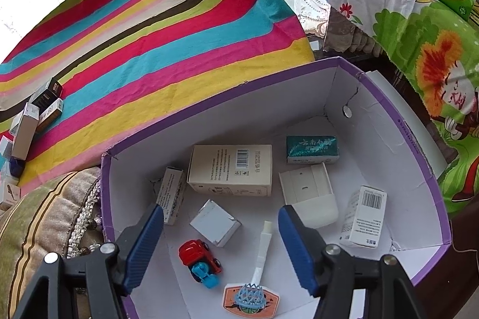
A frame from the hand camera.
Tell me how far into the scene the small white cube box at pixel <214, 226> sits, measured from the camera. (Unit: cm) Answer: 23.0 centimetres.
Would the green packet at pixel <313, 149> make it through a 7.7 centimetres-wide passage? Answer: Yes.
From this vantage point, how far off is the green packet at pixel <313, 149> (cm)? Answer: 25.0 centimetres.
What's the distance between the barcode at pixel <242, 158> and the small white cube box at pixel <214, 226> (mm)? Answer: 84 millimetres.
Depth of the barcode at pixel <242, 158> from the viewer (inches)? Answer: 9.5 inches.
